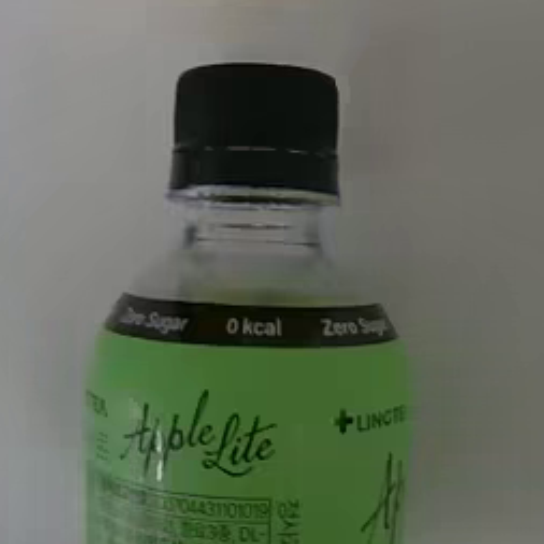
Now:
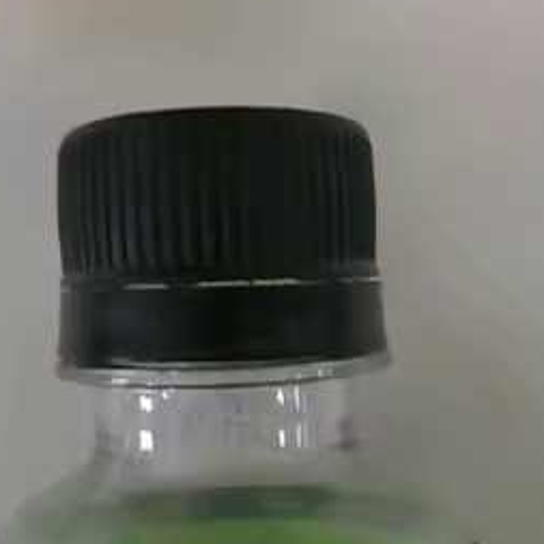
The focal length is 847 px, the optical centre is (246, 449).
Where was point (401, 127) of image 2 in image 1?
[400, 79]
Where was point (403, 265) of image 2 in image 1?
[396, 166]
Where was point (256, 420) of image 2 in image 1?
[254, 220]
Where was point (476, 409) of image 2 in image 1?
[436, 262]
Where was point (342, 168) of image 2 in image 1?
[309, 95]
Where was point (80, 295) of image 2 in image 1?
[177, 153]
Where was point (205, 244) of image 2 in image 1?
[231, 127]
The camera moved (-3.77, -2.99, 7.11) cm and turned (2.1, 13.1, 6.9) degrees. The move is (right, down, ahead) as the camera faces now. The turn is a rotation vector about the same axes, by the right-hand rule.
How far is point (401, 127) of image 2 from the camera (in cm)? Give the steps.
In image 1: (400, 79)
Lens distortion: small
Corrected for the turn = (400, 79) rotated by (-2.1, -13.1, -6.9) degrees = (162, 115)
Disparity in x = 162 - 401 = -239 px
Pixels from centre = 162 - 246 = -84 px
Depth = (focal length * move right - pixels from centre * move ahead) / disparity = (847 * (-3.77) - (-84) * 7.11) / (-239) = (-3193.19 - (-597.24)) / (-239) = -2595.95 / (-239) = 10.9 cm
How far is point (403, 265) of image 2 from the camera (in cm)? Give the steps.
In image 1: (396, 166)
Lens distortion: small
Corrected for the turn = (396, 166) rotated by (-2.1, -13.1, -6.9) degrees = (168, 199)
Disparity in x = 168 - 403 = -235 px
Pixels from centre = 168 - 246 = -78 px
Depth = (focal length * move right - pixels from centre * move ahead) / disparity = (847 * (-3.77) - (-78) * 7.11) / (-235) = (-3193.19 - (-554.58)) / (-235) = -2638.61 / (-235) = 11.2 cm
